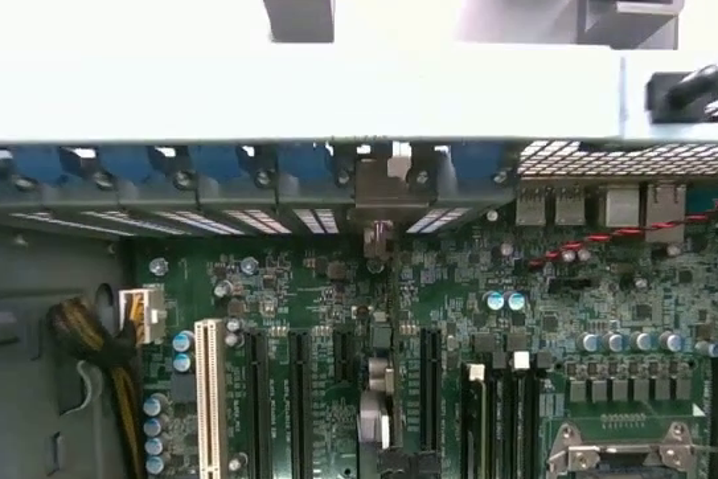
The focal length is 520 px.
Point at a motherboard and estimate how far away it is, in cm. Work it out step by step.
Location: (528, 353)
Edges: (145, 365), (712, 376)
Span in pixels = sqrt((712 - 145)^2 + (376 - 365)^2) = 567 px
True span ≈ 27.3 cm
Distance from the camera = focal length * true span / span in pixels = 520 * 27.3 / 567 = 25.0 cm
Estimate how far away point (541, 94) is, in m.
0.094
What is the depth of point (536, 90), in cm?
9.4
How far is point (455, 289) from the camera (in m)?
0.246
